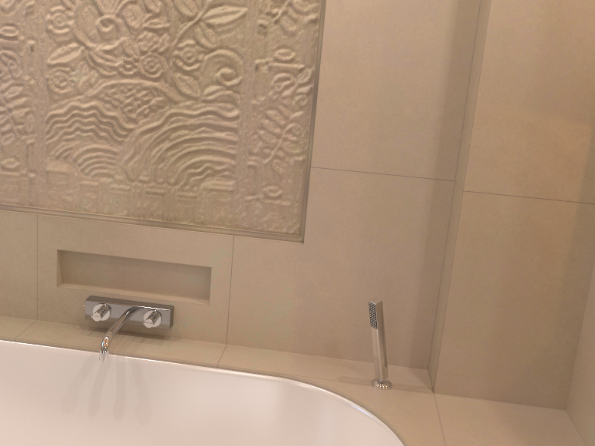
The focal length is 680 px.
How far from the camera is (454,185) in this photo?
2006 millimetres

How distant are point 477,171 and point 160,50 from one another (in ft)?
3.24

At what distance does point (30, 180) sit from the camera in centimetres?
214

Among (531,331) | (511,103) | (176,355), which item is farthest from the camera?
(176,355)

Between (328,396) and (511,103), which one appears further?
(328,396)

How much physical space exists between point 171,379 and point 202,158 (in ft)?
2.22

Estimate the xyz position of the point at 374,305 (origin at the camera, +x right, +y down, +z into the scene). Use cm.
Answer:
(21, 23, 189)

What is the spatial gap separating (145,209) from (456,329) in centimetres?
101

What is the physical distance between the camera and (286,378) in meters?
2.03

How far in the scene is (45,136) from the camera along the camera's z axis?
211 centimetres

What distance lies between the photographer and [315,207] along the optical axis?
2060mm

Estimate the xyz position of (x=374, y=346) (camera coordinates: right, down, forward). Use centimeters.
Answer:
(22, 35, 196)

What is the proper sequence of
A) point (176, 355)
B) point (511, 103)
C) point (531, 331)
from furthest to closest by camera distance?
point (176, 355)
point (531, 331)
point (511, 103)

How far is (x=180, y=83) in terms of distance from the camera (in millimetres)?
2034

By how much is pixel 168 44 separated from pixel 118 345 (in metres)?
0.94

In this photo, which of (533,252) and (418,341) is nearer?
(533,252)

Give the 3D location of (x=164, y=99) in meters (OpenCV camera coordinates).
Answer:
(-0.40, -0.38, 2.05)

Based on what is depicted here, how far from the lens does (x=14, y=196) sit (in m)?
2.16

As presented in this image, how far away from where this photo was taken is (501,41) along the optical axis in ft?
5.77

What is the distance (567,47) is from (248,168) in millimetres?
939

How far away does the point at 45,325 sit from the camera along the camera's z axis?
2.19 meters

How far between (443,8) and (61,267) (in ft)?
4.70
